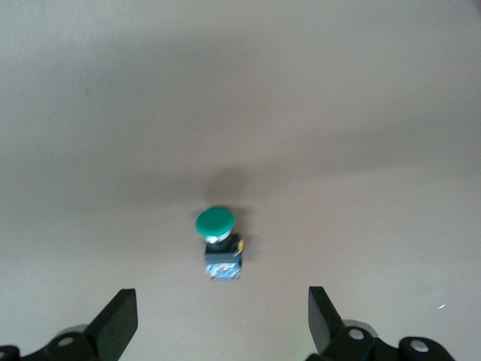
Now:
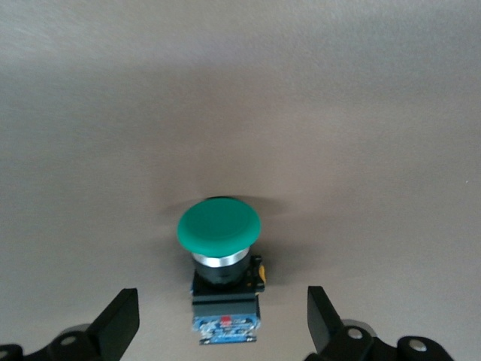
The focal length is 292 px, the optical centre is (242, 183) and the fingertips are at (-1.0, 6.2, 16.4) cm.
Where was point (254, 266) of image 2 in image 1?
[236, 241]
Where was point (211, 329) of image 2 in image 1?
[215, 272]
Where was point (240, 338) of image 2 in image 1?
[230, 277]
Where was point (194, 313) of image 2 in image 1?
[206, 263]
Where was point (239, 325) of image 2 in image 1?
[229, 270]
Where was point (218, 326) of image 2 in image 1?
[218, 270]
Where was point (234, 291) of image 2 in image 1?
[225, 252]
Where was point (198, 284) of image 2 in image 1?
[208, 250]
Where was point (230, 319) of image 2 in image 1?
[224, 266]
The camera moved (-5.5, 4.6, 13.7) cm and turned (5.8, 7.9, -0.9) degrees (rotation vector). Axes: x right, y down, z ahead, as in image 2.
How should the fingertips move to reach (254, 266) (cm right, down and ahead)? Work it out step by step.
In image 1: (236, 241)
Lens distortion: small
Without the rotation = (236, 241) rotated by (-5.8, -7.9, 0.9) degrees = (193, 273)
Disparity in x = 193 - 254 = -61 px
Pixels from centre = 193 - 242 = -49 px
Depth = (focal length * move right - pixels from centre * move ahead) / disparity = (292 * (-5.5) - (-49) * 13.7) / (-61) = (-1606 - (-671.3)) / (-61) = -934.7 / (-61) = 15.3 cm
Right of the camera = (x - centre x) * depth / focal length = (254 - 242) * 15.3 / 292 = 0.6 cm
Down from the camera = (y - centre y) * depth / focal length = (266 - 183) * 15.3 / 292 = 4.3 cm
From the fingertips = (right, down, depth) - fingertips = (0.6, 4.3, 15.3) - (-1.0, 6.2, 16.4) = (1.6, -1.9, -1.1) cm
Between the fingers? no
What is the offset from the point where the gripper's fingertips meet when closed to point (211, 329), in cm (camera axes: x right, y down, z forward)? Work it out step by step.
In image 1: (215, 272)
Lens distortion: small
Without the rotation = (215, 272) rotated by (-5.8, -7.9, 0.9) degrees = (170, 307)
Disparity in x = 170 - 211 = -41 px
Pixels from centre = 170 - 242 = -72 px
Depth = (focal length * move right - pixels from centre * move ahead) / disparity = (292 * (-5.5) - (-72) * 13.7) / (-41) = (-1606 - (-986.4)) / (-41) = -619.6 / (-41) = 15.1 cm
Right of the camera = (x - centre x) * depth / focal length = (211 - 242) * 15.1 / 292 = -1.6 cm
Down from the camera = (y - centre y) * depth / focal length = (329 - 183) * 15.1 / 292 = 7.5 cm
From the fingertips = (right, down, depth) - fingertips = (-1.6, 7.5, 15.1) - (-1.0, 6.2, 16.4) = (-0.6, 1.3, -1.3) cm
Between the fingers? maybe
